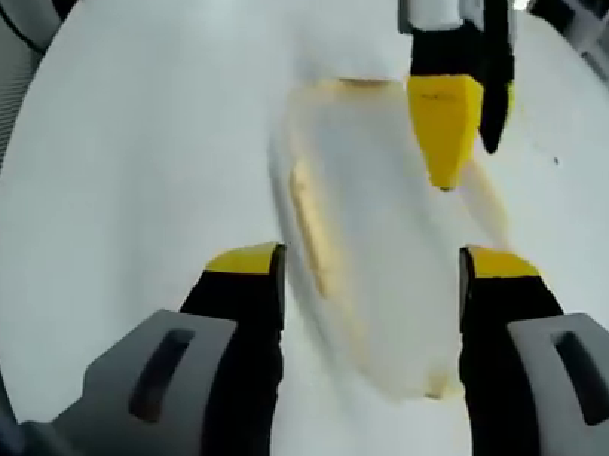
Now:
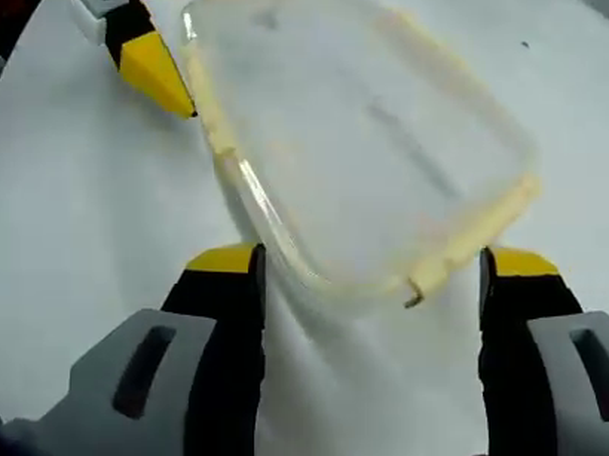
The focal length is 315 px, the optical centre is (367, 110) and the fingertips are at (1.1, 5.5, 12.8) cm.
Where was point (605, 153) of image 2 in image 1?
[586, 281]
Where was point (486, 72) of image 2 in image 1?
[515, 187]
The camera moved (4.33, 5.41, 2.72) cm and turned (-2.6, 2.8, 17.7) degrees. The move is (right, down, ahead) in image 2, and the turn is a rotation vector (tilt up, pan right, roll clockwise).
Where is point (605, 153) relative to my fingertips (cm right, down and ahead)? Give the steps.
Same point in image 1: (586, 281)
Lens distortion: too large to triangulate
Estimated depth ~ 23.0 cm
Right of the camera ~ 22.2 cm
Down from the camera ~ 4.0 cm
Offset = (right, down, depth) - fingertips = (22.2, 4.0, 23.0) - (1.1, 5.5, 12.8) = (21.1, -1.5, 10.2) cm
Is that point where the fingertips would close? no
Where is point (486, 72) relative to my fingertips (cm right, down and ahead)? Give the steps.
Same point in image 1: (515, 187)
Lens distortion: too large to triangulate
Estimated depth ~ 28.1 cm
Right of the camera ~ 11.3 cm
Down from the camera ~ -3.6 cm
Offset = (right, down, depth) - fingertips = (11.3, -3.6, 28.1) - (1.1, 5.5, 12.8) = (10.2, -9.1, 15.3) cm
Is that point where the fingertips would close? no
